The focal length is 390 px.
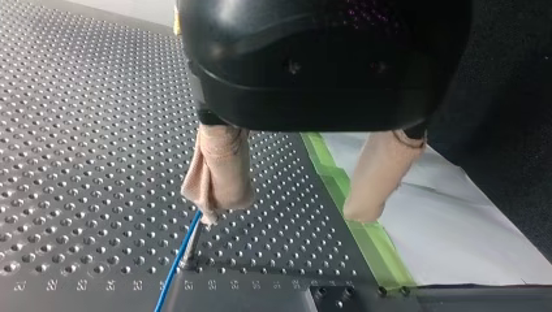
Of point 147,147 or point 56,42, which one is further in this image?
point 56,42

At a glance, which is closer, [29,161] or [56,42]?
[29,161]

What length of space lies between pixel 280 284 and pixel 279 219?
9.0cm

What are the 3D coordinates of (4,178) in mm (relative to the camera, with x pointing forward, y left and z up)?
(355, 247, -9)

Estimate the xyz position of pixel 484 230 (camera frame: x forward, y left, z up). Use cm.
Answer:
(58.7, -30.2, -9.2)

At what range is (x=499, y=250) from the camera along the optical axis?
1.822 feet

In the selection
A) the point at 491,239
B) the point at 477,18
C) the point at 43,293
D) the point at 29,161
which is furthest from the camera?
the point at 477,18

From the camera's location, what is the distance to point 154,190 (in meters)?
0.409

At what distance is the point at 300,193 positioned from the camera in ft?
1.619

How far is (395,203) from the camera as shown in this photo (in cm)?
55.4

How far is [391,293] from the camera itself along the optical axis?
40.0 cm

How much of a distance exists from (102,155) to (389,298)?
0.333 meters

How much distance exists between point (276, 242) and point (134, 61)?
1.361 feet

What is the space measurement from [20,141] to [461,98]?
0.751m

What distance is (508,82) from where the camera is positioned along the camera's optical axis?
2.363 ft

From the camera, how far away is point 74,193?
1.225ft

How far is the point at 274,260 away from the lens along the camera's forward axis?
15.10 inches
